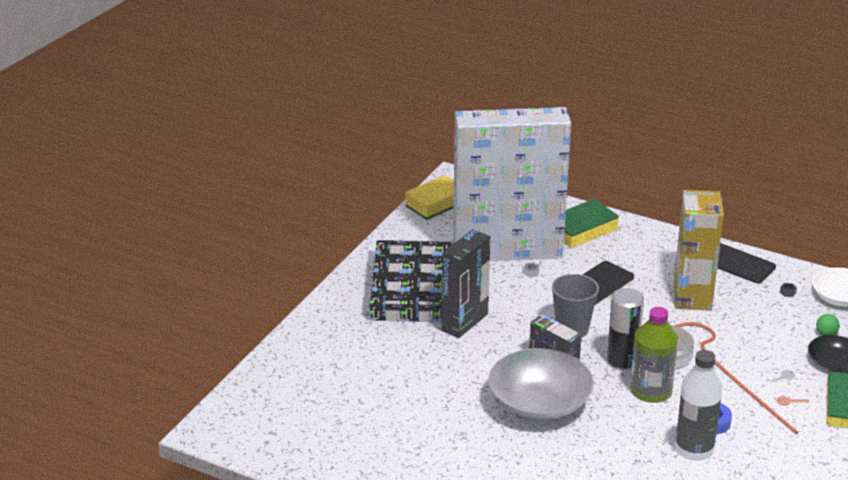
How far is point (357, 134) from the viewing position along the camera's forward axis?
15.554 feet

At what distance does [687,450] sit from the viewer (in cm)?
266.5

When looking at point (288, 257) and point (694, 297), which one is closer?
point (694, 297)

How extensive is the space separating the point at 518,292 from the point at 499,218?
138 millimetres

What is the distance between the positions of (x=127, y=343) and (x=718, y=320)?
1532mm

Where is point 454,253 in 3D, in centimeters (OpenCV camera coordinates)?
(5.0, 2.2, 285.3)

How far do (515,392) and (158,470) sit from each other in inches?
42.21

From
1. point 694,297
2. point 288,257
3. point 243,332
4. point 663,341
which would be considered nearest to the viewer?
point 663,341

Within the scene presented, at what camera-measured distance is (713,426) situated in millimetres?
2642

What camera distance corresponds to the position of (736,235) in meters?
4.330

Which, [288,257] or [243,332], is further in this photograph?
[288,257]

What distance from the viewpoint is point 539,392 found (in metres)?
2.803

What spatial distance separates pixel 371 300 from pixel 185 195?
162.3cm

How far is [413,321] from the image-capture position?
2969 millimetres

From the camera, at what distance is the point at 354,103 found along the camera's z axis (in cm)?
488.6

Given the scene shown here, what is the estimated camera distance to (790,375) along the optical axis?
2.844m

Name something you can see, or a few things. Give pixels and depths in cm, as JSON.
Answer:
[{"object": "bowl", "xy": [830, 352], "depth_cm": 289.6}, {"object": "phone", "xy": [744, 264], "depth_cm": 310.6}]

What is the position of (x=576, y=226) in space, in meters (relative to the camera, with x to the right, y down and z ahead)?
(0.279, -0.025, 3.164)
